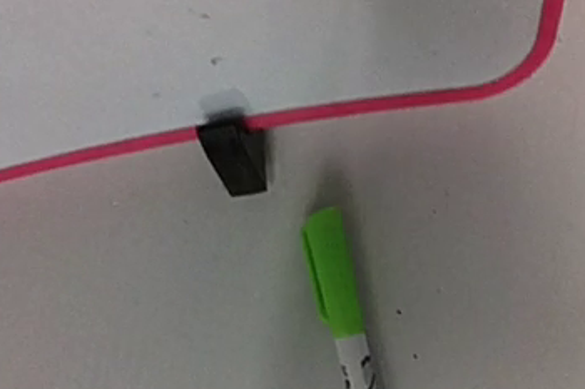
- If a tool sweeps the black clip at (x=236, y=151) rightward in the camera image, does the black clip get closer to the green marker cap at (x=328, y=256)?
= yes
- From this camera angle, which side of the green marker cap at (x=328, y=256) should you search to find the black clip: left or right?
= left
